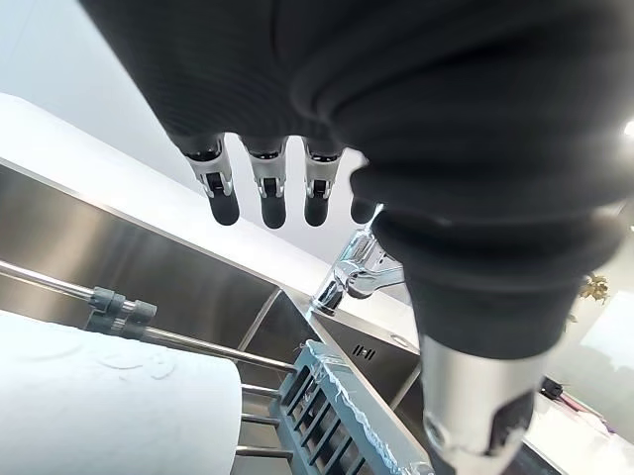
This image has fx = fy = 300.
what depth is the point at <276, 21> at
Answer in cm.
~5.3 cm
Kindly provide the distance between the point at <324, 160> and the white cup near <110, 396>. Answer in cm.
~15.4 cm
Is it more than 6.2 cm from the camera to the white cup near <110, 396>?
yes
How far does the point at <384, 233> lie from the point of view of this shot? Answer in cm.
~7.9 cm
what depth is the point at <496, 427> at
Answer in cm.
~7.7 cm
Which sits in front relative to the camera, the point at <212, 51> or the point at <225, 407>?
the point at <212, 51>
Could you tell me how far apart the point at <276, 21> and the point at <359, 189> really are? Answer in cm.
~4.0 cm
